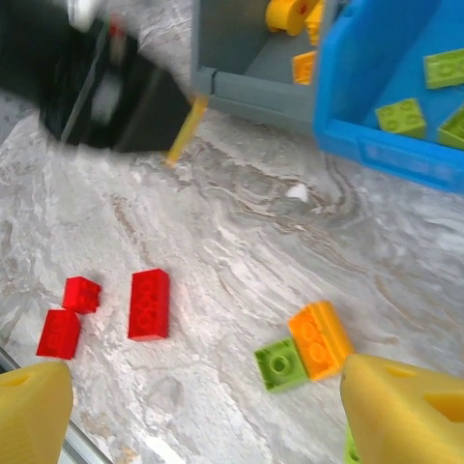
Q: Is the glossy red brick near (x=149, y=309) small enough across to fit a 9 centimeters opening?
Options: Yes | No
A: Yes
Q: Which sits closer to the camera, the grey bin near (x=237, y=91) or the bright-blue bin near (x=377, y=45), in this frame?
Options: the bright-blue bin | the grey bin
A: the bright-blue bin
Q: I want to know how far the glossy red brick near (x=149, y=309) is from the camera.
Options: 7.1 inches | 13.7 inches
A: 13.7 inches
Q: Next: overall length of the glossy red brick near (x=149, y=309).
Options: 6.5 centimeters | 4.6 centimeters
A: 6.5 centimeters
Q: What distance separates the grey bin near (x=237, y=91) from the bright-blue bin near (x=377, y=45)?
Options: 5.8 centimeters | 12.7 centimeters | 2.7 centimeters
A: 12.7 centimeters
